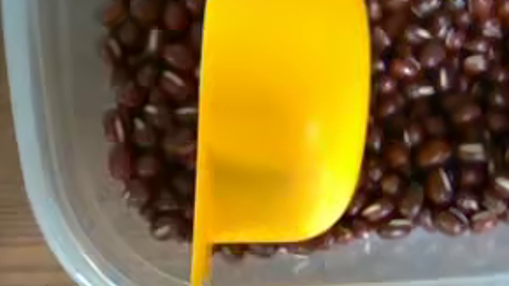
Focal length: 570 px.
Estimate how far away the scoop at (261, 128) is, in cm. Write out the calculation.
True size ≈ 3.0 cm
Edge pixels: (199, 126), (364, 133)
Size in the image = √((364 - 199)² + (133 - 126)²) = 165 px
Depth = focal length × true size / size in the image = 570 × 3.0 / 165 = 10.4 cm
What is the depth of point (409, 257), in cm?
13.8
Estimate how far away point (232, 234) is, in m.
0.105
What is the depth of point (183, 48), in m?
0.132
